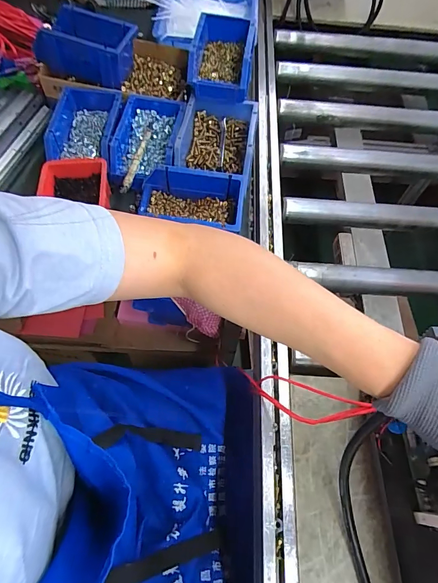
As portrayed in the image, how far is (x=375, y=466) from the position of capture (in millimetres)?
445

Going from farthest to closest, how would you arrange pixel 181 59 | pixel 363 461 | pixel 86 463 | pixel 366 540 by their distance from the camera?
pixel 181 59 > pixel 363 461 > pixel 366 540 > pixel 86 463

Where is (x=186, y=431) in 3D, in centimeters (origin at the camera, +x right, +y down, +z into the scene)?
(-5.4, 23.1, 56.6)

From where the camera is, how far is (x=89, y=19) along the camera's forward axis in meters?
0.644

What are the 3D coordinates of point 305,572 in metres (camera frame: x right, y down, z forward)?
(0.097, 0.317, 0.383)

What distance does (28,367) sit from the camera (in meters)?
0.262

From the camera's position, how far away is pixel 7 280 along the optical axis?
222mm

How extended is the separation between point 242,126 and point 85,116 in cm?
28.1

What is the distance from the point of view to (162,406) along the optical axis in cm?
56.8

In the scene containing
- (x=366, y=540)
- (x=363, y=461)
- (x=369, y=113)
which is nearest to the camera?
(x=366, y=540)

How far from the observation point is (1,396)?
21.6 cm

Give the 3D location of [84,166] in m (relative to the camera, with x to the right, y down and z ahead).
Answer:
(-0.212, -0.197, 0.560)

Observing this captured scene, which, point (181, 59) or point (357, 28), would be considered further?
point (357, 28)

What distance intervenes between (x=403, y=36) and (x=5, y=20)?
0.954 m

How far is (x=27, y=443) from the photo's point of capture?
0.251 m

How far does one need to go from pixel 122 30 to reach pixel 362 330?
2.222ft

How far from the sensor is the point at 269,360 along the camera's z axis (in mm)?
505

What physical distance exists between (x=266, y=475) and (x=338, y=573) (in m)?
0.125

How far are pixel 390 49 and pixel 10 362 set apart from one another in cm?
116.6

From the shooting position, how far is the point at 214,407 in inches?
23.68

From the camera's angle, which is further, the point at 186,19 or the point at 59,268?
the point at 186,19

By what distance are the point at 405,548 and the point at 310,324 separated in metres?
0.358

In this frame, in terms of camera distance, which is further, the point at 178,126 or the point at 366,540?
the point at 178,126
